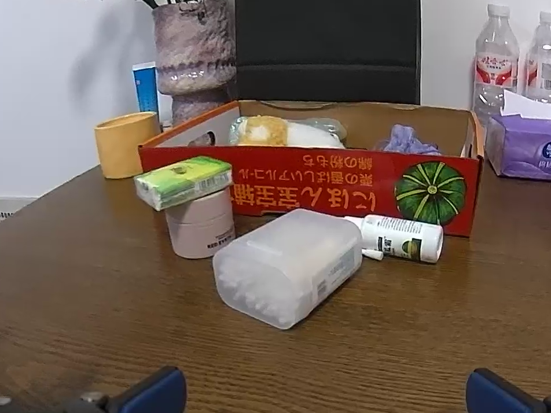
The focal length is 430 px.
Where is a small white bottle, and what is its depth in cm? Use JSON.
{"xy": [403, 238], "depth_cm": 31.4}
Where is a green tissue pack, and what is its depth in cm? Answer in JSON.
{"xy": [184, 182], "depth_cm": 29.9}
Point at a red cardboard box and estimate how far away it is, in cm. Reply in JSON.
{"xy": [327, 191], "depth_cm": 36.9}
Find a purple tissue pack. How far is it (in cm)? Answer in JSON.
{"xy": [544, 150], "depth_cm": 46.6}
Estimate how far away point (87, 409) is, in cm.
7.8
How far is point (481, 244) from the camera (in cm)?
34.9
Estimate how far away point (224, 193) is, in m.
0.330
